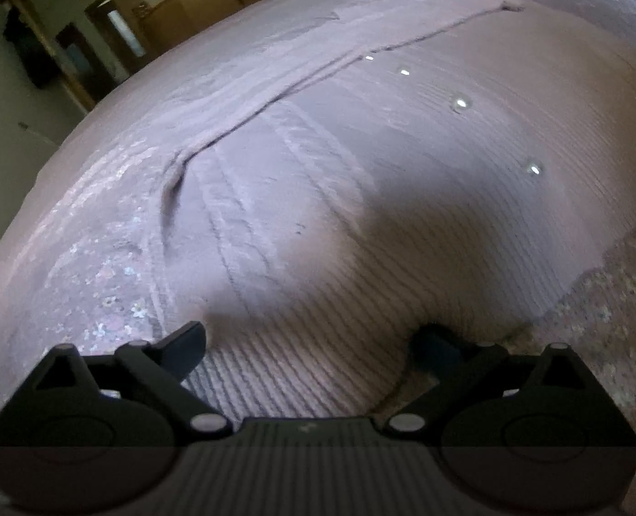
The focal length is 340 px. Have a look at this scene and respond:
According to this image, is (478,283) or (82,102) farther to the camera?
(82,102)

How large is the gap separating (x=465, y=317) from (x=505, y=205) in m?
0.060

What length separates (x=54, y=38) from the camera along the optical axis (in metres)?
2.127

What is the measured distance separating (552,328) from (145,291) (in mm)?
221

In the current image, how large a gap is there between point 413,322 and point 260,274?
83 millimetres

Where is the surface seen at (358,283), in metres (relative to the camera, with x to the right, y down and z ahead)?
(0.018, 0.011, 0.148)

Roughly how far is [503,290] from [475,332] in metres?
0.021

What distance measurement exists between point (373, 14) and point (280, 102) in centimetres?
24.6

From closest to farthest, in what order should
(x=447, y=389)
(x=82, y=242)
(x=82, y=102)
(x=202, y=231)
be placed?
(x=447, y=389), (x=202, y=231), (x=82, y=242), (x=82, y=102)

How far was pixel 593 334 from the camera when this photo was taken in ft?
0.306

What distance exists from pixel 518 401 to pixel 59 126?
3.262 m

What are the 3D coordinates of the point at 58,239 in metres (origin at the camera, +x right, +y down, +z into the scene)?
(-0.331, -0.021, 0.342)

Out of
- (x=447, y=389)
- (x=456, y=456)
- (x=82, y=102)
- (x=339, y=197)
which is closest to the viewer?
(x=456, y=456)

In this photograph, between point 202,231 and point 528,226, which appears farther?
point 202,231

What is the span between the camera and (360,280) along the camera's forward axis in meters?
0.148

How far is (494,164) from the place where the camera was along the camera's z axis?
15.6 cm

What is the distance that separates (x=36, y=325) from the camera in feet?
0.794

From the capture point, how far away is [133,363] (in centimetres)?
8.2

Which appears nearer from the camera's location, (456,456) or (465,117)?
(456,456)

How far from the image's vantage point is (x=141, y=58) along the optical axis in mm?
2510

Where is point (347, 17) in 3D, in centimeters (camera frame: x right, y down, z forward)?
(4.6, -35.2, 40.7)

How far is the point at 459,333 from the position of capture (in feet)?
0.388

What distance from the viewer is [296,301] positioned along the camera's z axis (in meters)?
0.155
